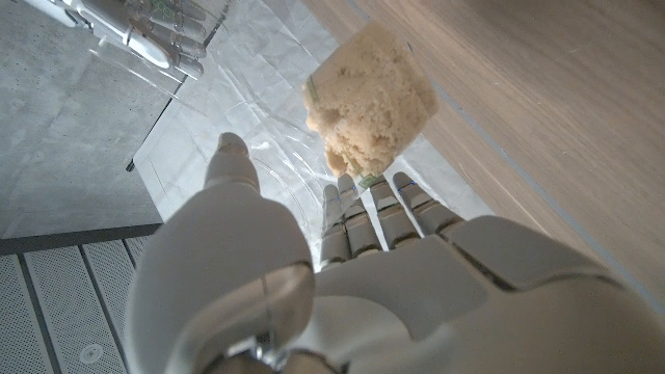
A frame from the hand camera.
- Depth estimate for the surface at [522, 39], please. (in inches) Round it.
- 7 inches
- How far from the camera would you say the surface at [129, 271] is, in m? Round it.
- 1.31 metres
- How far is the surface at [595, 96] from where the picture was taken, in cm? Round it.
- 15 centimetres
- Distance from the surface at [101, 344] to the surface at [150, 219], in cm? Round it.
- 71 centimetres
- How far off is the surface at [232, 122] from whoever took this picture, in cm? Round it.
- 80 centimetres
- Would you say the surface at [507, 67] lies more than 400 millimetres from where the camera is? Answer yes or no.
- no
